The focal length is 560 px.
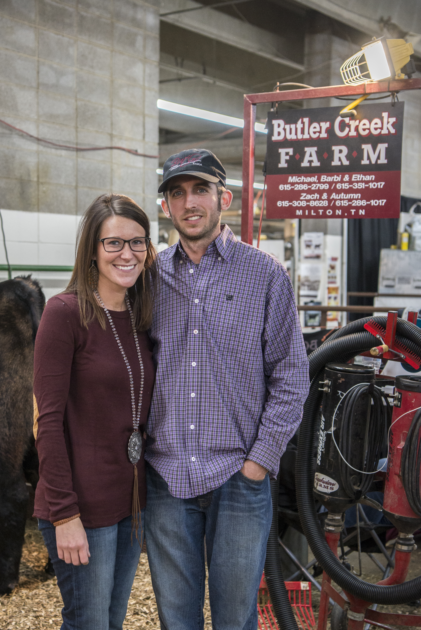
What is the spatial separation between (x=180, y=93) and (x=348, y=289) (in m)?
4.22

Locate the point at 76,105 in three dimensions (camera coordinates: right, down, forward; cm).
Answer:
(-115, -180, 479)

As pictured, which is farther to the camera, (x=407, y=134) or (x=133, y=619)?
(x=407, y=134)

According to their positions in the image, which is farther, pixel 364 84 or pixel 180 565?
pixel 364 84

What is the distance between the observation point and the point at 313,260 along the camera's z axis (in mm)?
8172

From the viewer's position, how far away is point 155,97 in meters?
5.37

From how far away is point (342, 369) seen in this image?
86.4 inches

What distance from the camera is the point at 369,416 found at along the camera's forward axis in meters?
2.15

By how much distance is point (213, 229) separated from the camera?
1791 mm

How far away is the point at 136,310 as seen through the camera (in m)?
1.70

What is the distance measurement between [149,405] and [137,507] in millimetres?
301

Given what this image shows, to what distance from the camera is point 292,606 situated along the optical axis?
256 centimetres

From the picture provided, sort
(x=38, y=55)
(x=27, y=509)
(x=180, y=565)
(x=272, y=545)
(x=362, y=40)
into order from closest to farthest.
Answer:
(x=180, y=565), (x=272, y=545), (x=27, y=509), (x=38, y=55), (x=362, y=40)

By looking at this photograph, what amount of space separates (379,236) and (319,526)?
22.8 feet

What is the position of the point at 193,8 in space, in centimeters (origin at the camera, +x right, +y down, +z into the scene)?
(-19, -357, 650)

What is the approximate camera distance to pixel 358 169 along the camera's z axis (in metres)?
2.56

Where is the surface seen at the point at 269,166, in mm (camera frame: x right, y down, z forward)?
(285, -713, 2672)

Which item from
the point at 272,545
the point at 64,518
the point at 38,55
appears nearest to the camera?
the point at 64,518

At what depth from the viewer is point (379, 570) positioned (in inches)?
126

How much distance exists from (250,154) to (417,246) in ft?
21.8

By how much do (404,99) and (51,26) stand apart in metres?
6.72

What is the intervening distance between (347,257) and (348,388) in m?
6.59

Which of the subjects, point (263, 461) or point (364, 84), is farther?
point (364, 84)
